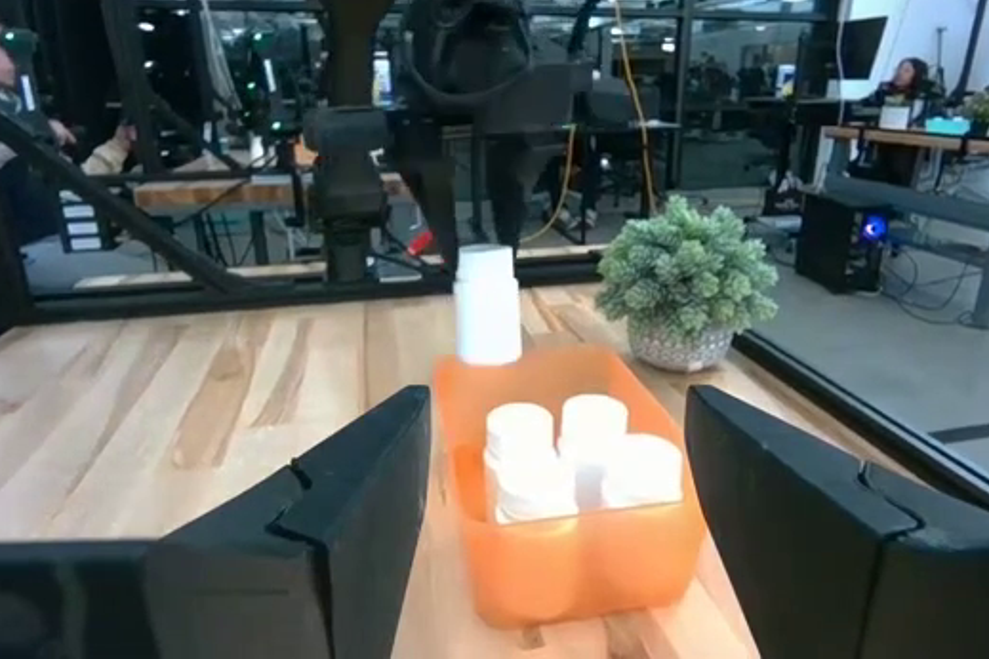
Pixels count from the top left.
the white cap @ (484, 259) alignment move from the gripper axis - 27 millimetres to the left, then 43 millimetres down
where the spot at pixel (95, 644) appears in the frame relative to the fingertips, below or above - below
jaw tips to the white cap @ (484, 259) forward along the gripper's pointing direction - 261 millimetres
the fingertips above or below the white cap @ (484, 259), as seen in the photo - below
